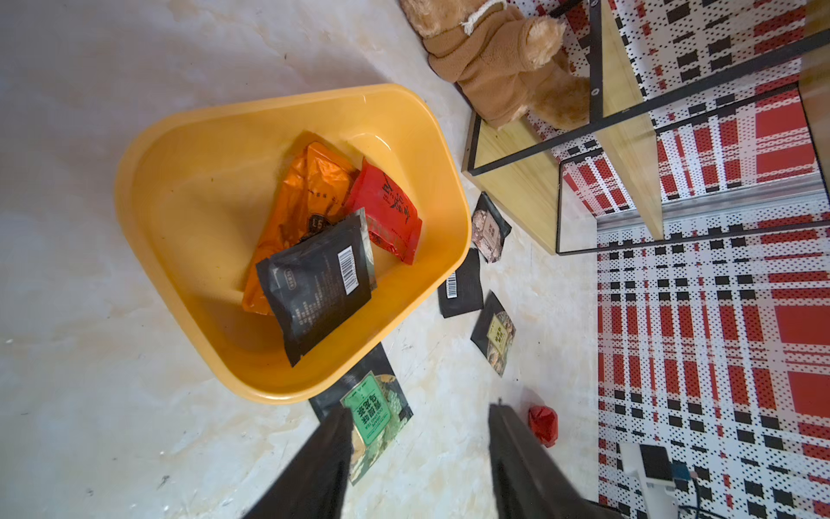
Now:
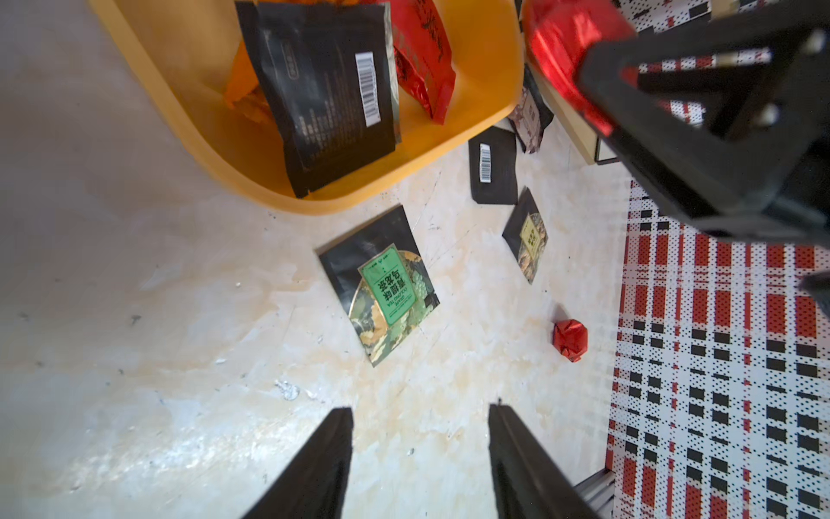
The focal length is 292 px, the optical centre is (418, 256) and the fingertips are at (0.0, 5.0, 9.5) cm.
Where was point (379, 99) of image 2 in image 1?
[357, 271]
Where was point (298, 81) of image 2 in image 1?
[295, 289]
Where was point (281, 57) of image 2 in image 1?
[284, 280]
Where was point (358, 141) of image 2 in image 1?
[340, 307]
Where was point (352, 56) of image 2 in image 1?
[335, 256]
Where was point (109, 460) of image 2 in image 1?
out of view
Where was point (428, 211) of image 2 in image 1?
[401, 334]
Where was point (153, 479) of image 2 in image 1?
out of view
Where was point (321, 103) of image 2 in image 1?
[312, 295]
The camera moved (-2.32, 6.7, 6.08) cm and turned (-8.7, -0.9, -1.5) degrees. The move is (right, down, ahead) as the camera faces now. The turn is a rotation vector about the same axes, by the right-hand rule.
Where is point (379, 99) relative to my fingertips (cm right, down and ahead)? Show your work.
Match in image 1: (357, 271)
Lens distortion: small, but non-square pixels can throw off triangulation
Depth by eye ~ 18.7 cm
Right of the camera ~ -2.5 cm
Down from the camera ~ -9.5 cm
From the fingertips = (right, down, depth) - fingertips = (-2.5, -9.5, 18.7) - (0.0, 5.0, 9.5) = (-2.5, -14.5, 9.2) cm
Between the fingers? no
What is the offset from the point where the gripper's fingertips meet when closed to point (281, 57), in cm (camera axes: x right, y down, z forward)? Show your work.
Match in image 1: (284, 280)
Lens distortion: small
Without the rotation = (284, 280) rotated by (8.7, 0.9, 1.5) degrees = (290, 232)
Disparity in y = 232 - 57 = 175 px
Pixels from centre = 232 - 256 = -24 px
Depth = (focal length * move down - pixels from centre * move ahead) / disparity = (292 * 6.7 - (-24) * 6.08) / 175 = (1956.4 - (-145.92)) / 175 = 2102.32 / 175 = 12.0 cm
Right of the camera ~ -5.7 cm
Down from the camera ~ -7.7 cm
From the fingertips = (right, down, depth) - fingertips = (-5.7, -7.7, 12.0) - (0.0, 5.0, 9.5) = (-5.7, -12.7, 2.5) cm
Between the fingers? no
